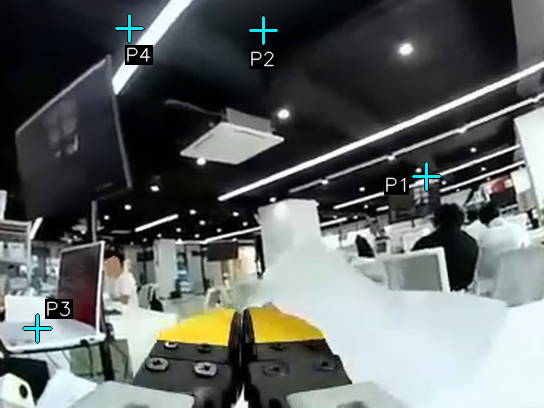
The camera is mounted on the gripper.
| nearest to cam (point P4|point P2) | point P4 |
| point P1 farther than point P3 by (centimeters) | 528 |
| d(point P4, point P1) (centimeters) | 590 |
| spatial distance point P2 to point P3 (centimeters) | 261 |
